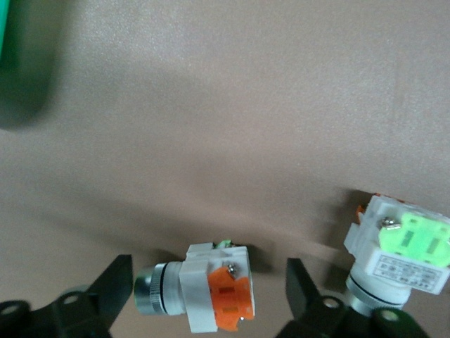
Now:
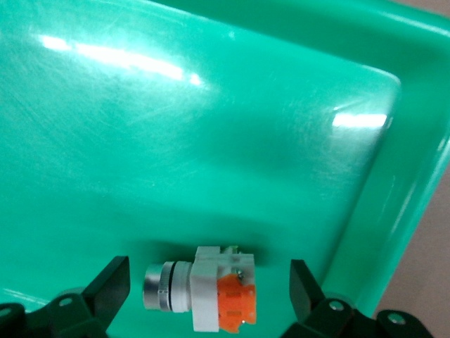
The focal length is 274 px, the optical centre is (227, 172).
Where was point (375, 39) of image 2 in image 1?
out of view
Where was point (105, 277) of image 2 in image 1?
on the gripper
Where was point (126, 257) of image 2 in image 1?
on the gripper
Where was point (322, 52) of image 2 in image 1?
out of view
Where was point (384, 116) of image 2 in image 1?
out of view
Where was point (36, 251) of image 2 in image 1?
out of view
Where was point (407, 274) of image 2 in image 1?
out of view
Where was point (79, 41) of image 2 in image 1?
out of view
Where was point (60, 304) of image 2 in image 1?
on the gripper
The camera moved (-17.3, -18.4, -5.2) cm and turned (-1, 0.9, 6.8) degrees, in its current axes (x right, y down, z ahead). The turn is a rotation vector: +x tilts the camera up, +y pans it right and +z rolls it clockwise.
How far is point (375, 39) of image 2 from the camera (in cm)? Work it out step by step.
Match in image 1: out of view, so can't triangulate
Depth ≈ 12.2 cm
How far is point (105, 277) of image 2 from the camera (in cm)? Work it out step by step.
Match in image 1: it moves with the camera, so can't triangulate
Depth ≈ 12.6 cm
